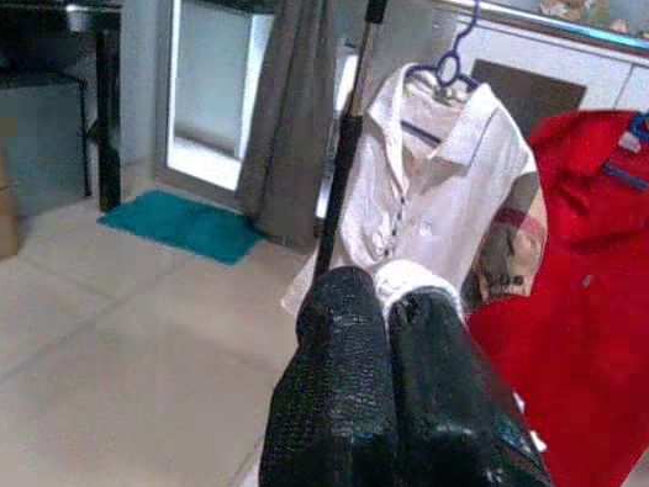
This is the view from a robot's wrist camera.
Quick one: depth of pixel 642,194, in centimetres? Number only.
57.8
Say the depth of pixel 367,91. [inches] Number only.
26.5
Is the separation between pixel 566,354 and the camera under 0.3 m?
no
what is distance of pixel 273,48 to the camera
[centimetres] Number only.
145.8
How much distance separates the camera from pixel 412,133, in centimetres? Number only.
68.6
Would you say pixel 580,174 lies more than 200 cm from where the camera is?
no
